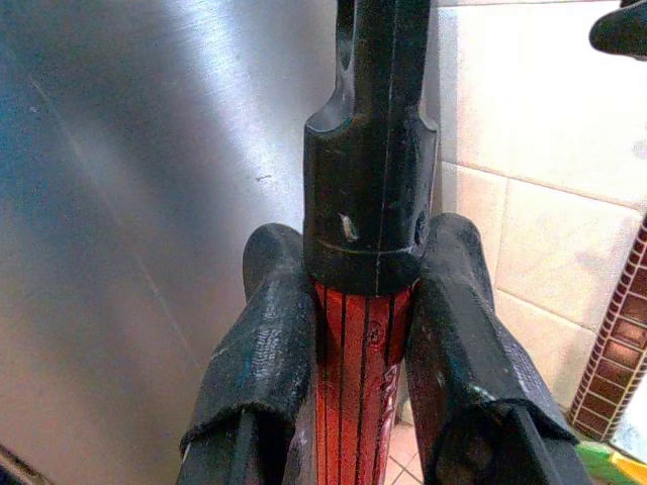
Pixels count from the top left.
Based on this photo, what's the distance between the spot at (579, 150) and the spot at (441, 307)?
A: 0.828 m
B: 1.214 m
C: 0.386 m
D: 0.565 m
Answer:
D
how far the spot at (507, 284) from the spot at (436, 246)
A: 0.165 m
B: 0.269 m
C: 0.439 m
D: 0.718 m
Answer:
D
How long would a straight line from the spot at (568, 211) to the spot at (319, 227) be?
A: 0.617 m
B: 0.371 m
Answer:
A
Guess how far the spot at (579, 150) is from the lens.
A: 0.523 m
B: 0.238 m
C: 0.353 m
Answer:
A
